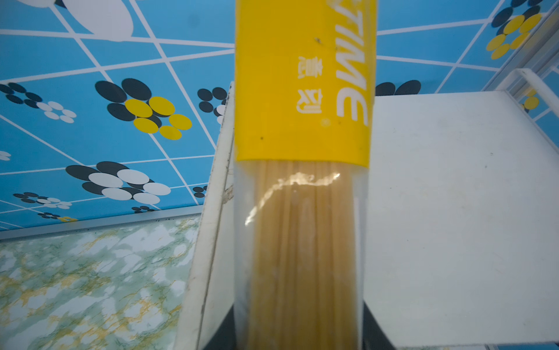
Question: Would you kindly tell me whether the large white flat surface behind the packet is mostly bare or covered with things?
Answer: The visible part of the white surface is mostly bare.

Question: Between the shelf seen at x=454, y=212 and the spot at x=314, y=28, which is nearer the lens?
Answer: The spot at x=314, y=28

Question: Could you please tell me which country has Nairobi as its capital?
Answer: Nairobi is the capital of Kenya.

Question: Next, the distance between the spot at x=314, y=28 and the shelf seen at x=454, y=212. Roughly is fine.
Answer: 6 inches

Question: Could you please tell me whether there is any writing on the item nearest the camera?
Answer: Yes, there is writing on it.

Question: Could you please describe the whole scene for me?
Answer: A clear packet of what looks like dry spaghetti, with a yellow section bearing white lettering, is held close to the camera by dark gripper tips. Behind it is a large plain white panel that looks like a shelf or tabletop. The background has a blue surface with white lines and clusters of black, white and yellow ovals, and a green, white and tan marbled surface at the lower left.

